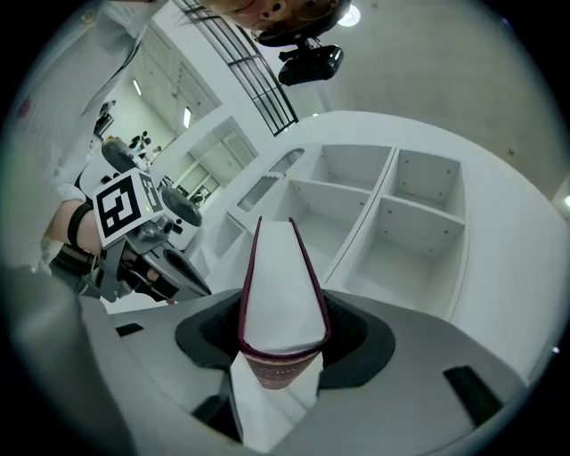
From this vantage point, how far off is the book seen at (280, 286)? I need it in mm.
101 mm from the camera.
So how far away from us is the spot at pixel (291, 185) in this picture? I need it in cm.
Roughly 65.3 cm from the viewpoint.
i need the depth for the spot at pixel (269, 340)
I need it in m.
Somewhere near 0.070 m.
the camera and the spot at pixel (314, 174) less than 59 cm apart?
nope
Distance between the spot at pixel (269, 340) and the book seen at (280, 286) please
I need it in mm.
Straight line: 41 mm.
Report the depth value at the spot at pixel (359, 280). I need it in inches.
The depth is 17.6 in.
